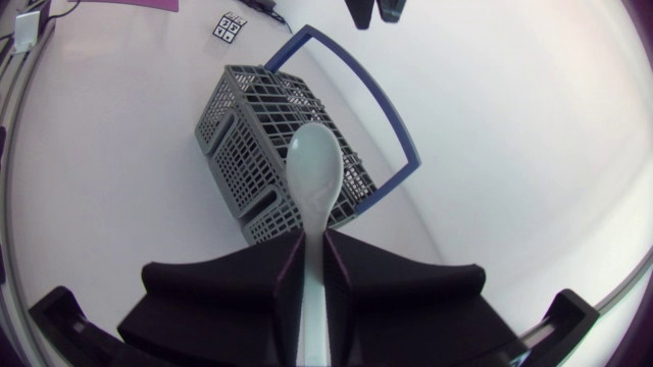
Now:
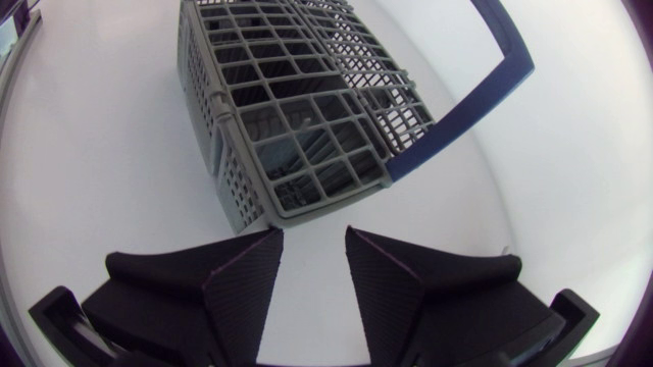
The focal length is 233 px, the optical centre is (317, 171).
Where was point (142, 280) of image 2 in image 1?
on the gripper
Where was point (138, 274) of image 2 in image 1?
on the gripper
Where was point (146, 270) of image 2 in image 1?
on the gripper
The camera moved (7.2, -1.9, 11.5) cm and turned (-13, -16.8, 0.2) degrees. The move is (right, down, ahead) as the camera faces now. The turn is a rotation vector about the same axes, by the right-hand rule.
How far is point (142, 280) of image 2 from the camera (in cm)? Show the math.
Same point in image 1: it moves with the camera, so can't triangulate
Estimated depth ≈ 3.0 cm
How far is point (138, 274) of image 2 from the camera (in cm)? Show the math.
Same point in image 1: it moves with the camera, so can't triangulate
Estimated depth ≈ 3.0 cm
